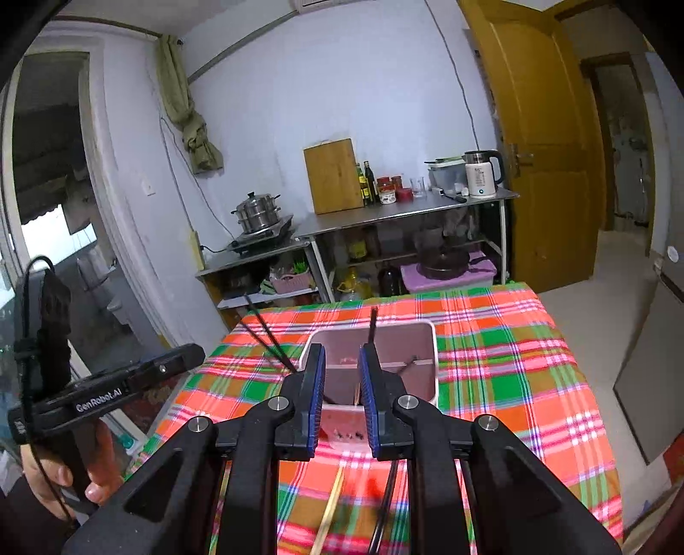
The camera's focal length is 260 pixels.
The z-distance from the camera to the point at <505, 248> is 4.0 feet.
Between the point at <266, 500> and the point at <147, 421>, the one that comes first in depth is the point at <266, 500>.
The depth of the point at <480, 309> exceeds that of the point at <458, 374> by 0.4 feet.
distance from the point at <505, 248> to the point at <337, 118> is roughly 4.1 feet
Along the camera's viewing axis, the point at <337, 118> is 4.6 feet out.
Along the camera's viewing axis, the point at <370, 188> is 5.0 feet out.
The vector from the point at <458, 374> to the point at <480, 309> has a length of 0.6 feet.
